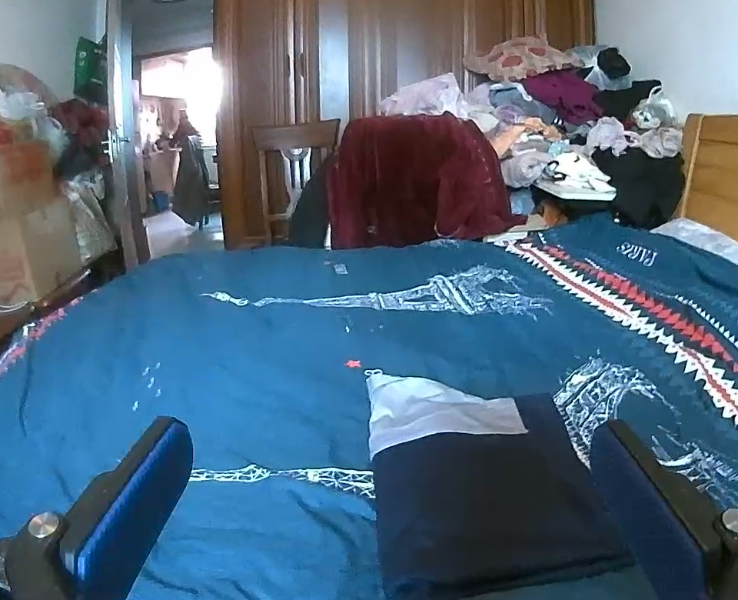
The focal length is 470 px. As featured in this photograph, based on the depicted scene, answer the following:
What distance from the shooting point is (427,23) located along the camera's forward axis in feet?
6.556

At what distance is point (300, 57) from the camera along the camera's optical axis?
2053 millimetres

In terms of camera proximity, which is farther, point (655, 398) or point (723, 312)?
point (723, 312)

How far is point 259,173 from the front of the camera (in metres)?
2.209

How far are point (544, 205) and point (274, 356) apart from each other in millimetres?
1374

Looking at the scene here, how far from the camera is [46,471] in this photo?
499mm

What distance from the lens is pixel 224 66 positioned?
80.37 inches

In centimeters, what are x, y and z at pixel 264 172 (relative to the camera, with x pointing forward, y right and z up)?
(219.6, -50.8, 61.1)

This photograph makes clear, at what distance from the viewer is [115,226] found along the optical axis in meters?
2.308

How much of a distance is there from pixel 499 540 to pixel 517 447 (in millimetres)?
156

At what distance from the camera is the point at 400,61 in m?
2.071

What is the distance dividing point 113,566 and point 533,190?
6.230 feet

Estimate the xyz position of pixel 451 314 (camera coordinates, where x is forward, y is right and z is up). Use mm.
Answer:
(997, 175, -31)

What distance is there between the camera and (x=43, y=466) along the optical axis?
506 millimetres

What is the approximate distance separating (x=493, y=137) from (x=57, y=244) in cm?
186.0

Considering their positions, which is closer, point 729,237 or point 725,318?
point 725,318

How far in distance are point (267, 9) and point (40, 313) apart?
170.6 centimetres

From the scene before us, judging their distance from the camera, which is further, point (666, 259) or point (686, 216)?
point (686, 216)

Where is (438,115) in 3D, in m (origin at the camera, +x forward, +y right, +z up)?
(1.666, 0.256, 0.692)

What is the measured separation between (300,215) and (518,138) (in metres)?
0.936

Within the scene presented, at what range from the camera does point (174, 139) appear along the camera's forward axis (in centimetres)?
497.7

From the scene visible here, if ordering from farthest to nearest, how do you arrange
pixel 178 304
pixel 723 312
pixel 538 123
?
1. pixel 538 123
2. pixel 178 304
3. pixel 723 312

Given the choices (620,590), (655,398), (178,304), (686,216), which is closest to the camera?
(620,590)
